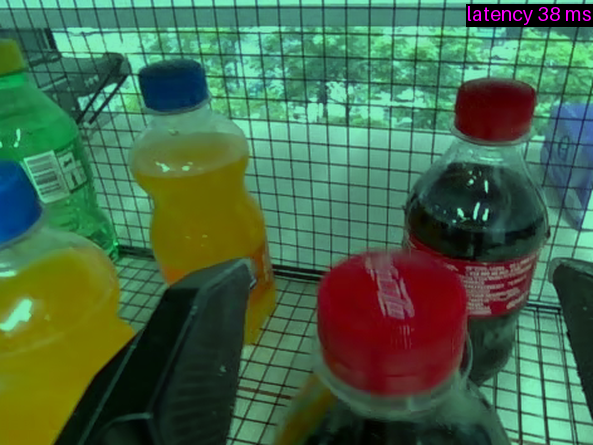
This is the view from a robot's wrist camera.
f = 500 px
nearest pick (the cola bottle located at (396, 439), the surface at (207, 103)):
cola bottle located at (396, 439)
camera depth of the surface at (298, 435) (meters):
0.10
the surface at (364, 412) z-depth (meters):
0.09
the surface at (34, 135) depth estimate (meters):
0.30
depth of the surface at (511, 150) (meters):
0.21
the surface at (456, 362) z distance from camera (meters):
0.09
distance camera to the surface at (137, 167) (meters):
0.24
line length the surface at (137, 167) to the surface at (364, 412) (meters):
0.18
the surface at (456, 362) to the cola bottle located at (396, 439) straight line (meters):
0.02
